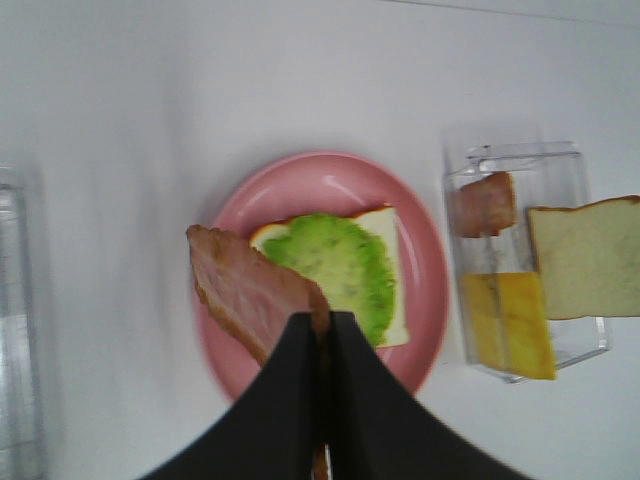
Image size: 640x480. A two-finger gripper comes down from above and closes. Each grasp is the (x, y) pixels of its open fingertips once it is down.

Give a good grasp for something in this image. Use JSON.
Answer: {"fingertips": [[515, 384], [517, 269]]}

